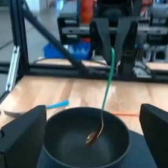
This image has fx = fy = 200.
In the real scene, the surface at (129, 46) and the surface at (14, 163) are separated by 27.4 centimetres, point to point.
Checking the surface at (100, 144) against the surface at (14, 163), the one with less depth is the surface at (14, 163).
In the comparison between the surface at (41, 90) and the surface at (129, 46), the closer to the camera is the surface at (129, 46).
The surface at (100, 34) is at a depth of 28.9 centimetres.
The distance between the lens and the surface at (153, 34) is 31.4 centimetres.
The distance between the lens and the surface at (20, 71) is 68.0 centimetres.
